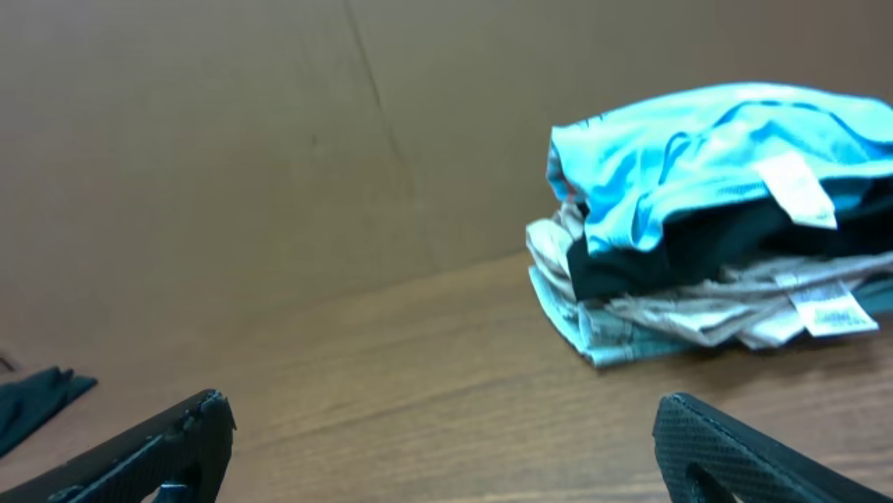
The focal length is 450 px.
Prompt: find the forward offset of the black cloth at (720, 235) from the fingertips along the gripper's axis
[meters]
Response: about 0.208 m

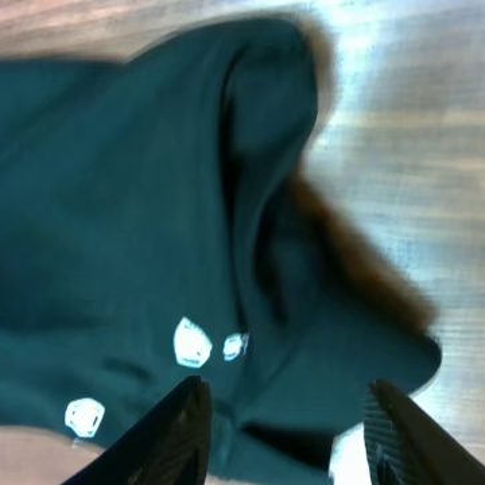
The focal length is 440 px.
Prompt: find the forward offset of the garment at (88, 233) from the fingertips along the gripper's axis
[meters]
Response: about 0.118 m

